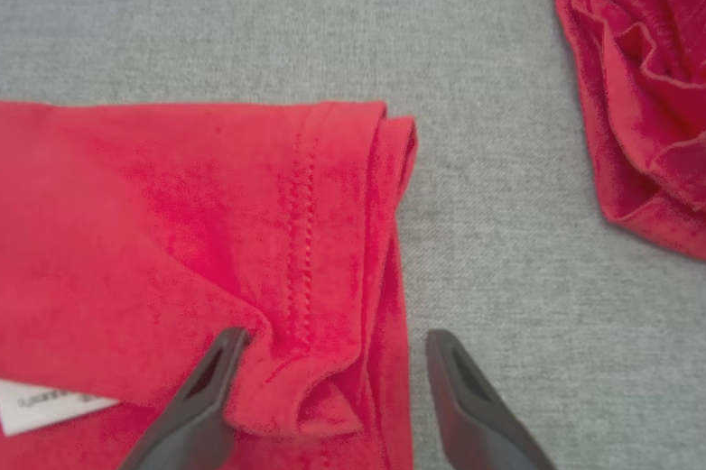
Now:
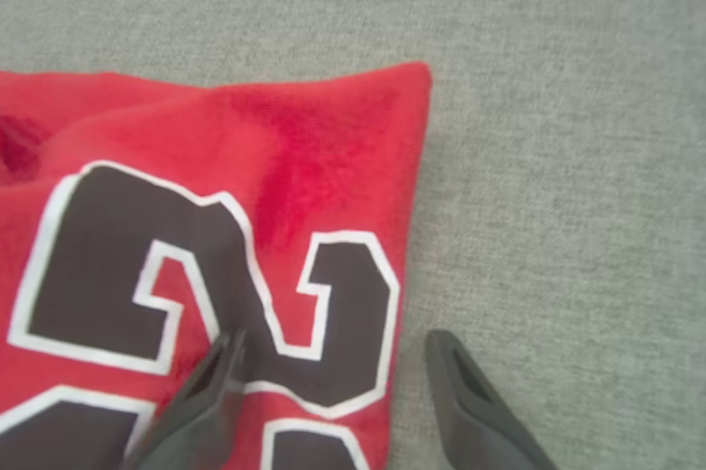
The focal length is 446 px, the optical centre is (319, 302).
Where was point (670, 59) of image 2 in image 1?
[106, 54]
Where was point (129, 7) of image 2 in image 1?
out of view
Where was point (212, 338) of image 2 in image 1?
moved
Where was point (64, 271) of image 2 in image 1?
moved
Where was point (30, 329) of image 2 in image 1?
moved
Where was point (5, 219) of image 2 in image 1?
moved
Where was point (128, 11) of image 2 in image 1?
out of view
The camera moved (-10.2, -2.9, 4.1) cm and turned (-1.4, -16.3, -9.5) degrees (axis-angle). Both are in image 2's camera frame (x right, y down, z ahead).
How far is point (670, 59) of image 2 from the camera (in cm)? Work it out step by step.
In image 1: (106, 54)
Lens distortion: too large to triangulate
Estimated depth ≈ 10.9 cm
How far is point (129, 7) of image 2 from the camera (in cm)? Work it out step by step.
In image 1: out of view, so can't triangulate
Estimated depth ≈ 16.9 cm
